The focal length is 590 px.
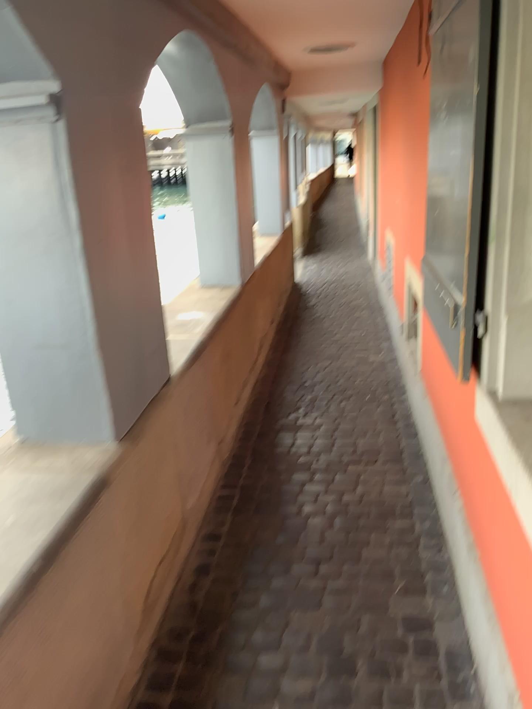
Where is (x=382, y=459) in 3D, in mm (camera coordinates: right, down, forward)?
(576, 554, 2900)

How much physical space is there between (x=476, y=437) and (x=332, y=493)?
102 centimetres

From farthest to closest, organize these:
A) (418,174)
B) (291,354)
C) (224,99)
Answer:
(291,354)
(418,174)
(224,99)

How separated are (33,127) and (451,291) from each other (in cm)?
139

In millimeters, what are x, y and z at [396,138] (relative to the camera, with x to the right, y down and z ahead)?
(956, -1516, 4305)

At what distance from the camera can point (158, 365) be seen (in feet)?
6.67

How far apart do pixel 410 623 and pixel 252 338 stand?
2230 mm

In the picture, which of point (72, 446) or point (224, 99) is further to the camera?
point (224, 99)

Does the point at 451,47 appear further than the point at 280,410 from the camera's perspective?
No

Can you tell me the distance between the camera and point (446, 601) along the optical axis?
1974 millimetres

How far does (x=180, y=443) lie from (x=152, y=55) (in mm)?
1362

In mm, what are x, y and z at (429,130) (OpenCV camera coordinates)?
(580, -762, 2082)

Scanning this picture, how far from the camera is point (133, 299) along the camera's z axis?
188cm

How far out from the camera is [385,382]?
3.86 meters

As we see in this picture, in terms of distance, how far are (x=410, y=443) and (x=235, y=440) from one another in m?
0.92

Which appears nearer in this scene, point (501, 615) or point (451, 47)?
point (501, 615)

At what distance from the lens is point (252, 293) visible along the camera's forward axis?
4172 mm

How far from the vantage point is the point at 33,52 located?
4.45 ft

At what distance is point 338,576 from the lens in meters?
2.14

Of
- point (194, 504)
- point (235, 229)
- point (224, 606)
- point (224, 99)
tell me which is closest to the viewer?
point (224, 606)

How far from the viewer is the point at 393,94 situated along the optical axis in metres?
4.15

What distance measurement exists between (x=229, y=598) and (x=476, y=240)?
143cm

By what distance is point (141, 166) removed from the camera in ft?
6.42
